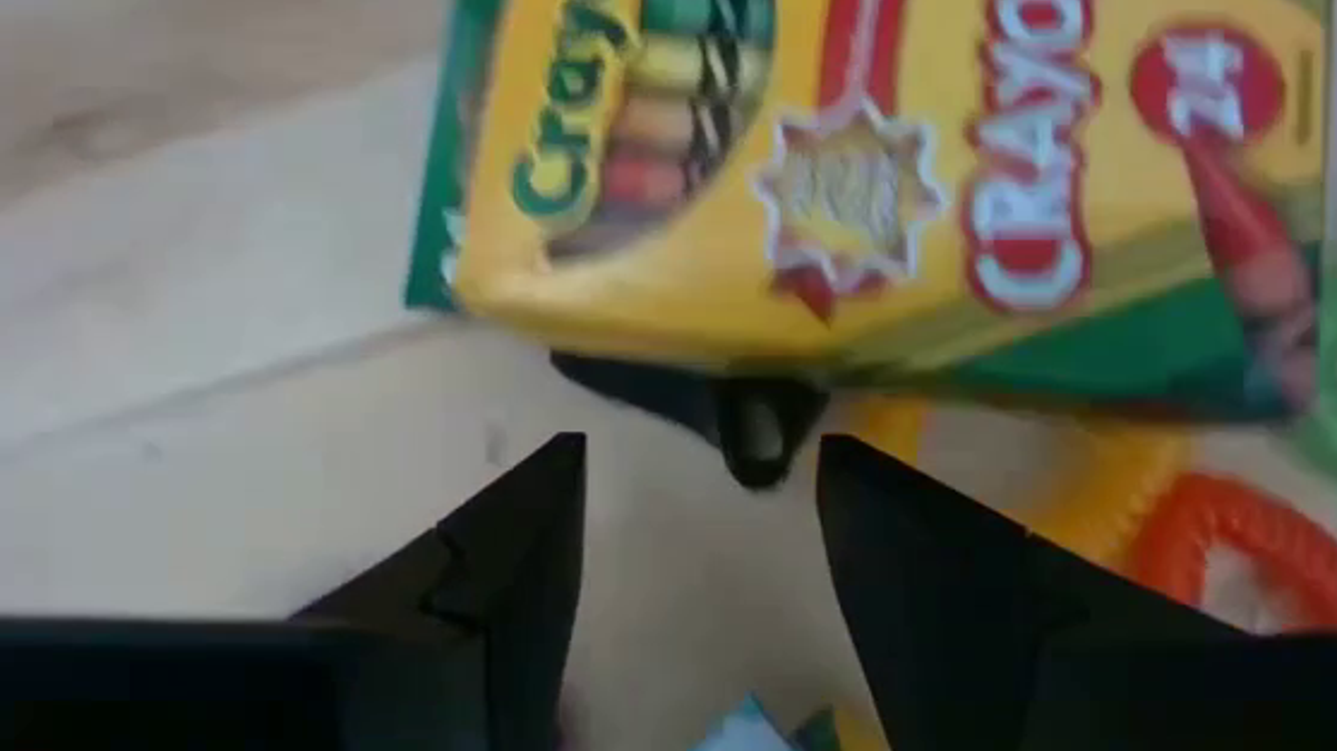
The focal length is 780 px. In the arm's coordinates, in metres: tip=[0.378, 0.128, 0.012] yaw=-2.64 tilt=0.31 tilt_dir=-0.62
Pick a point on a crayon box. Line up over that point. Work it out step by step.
Crayon box: pixel (898, 145)
Where the gripper would land: (709, 438)
Gap right in the image ≈ 0.023 m
Gap up in the image ≈ 0.042 m
Image right, in the arm's axes = (cos(yaw), sin(yaw)) = (cos(-2.64), sin(-2.64)) = (-0.877, -0.481)
Image up, in the arm's axes = (-sin(yaw), cos(yaw)) = (0.481, -0.877)
Move = gap right × image right + gap up × image up = 0.023 × (-0.877, -0.481) + 0.042 × (0.481, -0.877) = (0.000, -0.048) m
Goal = tip + move = (0.378, 0.128) + (0.000, -0.048) = (0.378, 0.080) m
Length of the move = √(0.000² + (-0.048)²) = 0.048 m
Lined up before moving (within 0.02 m)? 0.048 ≥ 0.02, so no
